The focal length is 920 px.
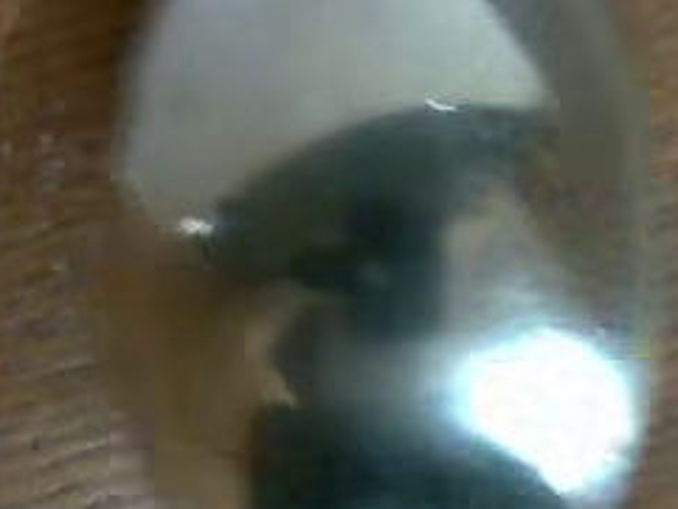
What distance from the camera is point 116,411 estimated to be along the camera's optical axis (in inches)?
3.60

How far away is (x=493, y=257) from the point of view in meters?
0.074

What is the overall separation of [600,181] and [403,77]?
1.9 centimetres

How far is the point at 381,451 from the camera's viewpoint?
0.078 meters

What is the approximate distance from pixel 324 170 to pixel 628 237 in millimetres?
27

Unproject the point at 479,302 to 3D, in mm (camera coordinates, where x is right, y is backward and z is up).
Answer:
(12, -75, -4)

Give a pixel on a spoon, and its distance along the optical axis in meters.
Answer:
(386,243), 0.074 meters

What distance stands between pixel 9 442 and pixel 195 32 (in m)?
0.046

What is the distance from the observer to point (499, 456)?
0.078m

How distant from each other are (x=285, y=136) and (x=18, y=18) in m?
0.026

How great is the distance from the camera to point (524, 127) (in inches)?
2.83

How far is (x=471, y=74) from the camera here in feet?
0.232

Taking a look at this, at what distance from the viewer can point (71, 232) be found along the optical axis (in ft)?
0.285

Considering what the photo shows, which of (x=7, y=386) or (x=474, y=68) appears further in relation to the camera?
(x=7, y=386)

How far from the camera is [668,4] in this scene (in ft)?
0.248

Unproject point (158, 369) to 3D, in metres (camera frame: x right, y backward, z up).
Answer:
(-0.016, -0.086, -0.011)
